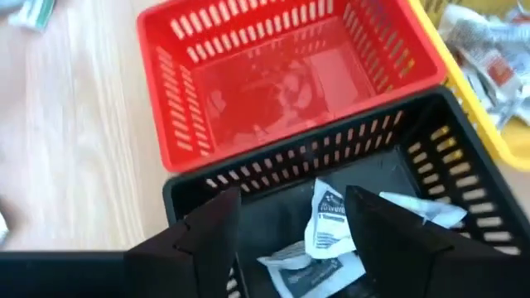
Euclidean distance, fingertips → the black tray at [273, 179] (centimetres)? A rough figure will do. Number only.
6
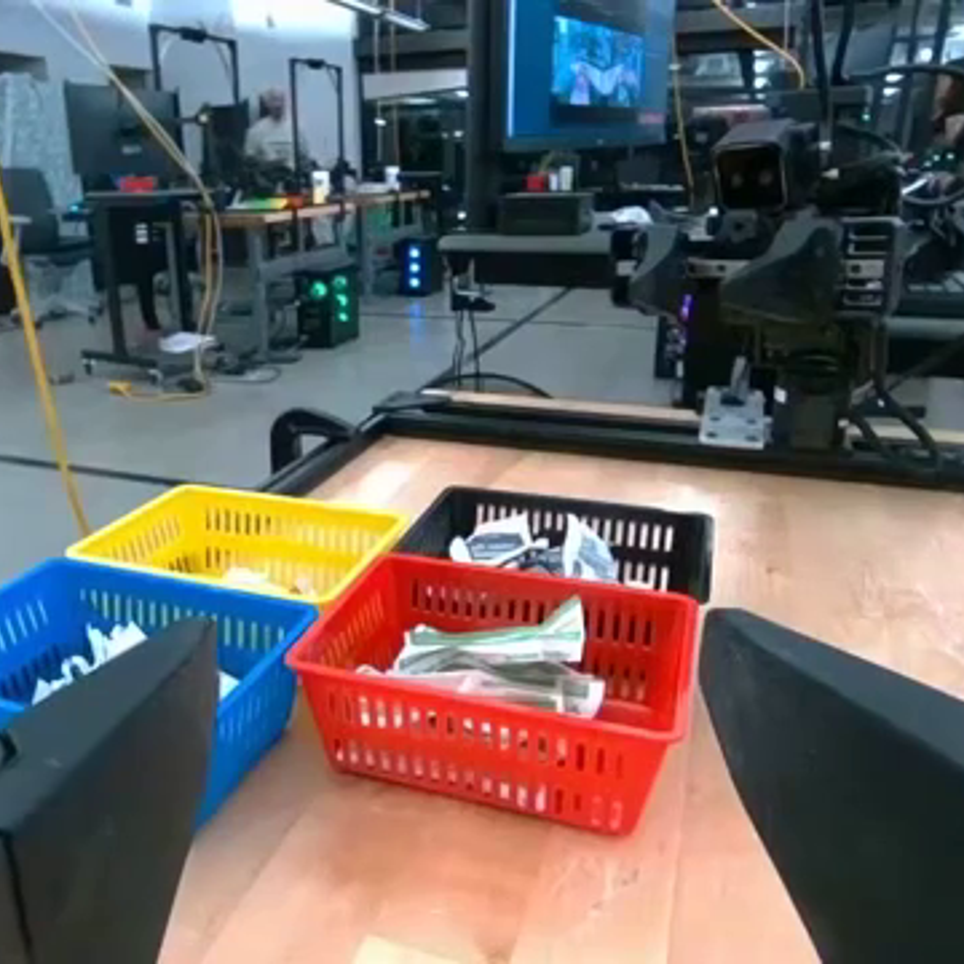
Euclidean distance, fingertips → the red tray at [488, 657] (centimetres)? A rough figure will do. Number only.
26
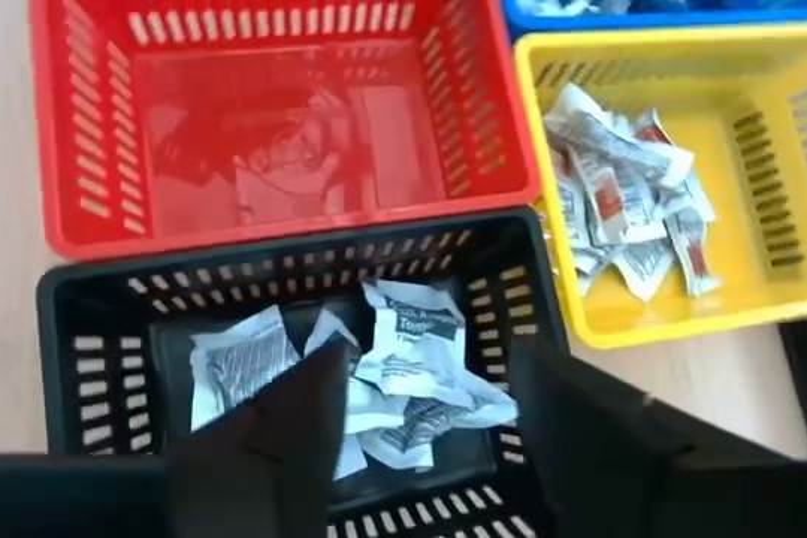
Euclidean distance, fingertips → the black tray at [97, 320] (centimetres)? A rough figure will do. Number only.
11
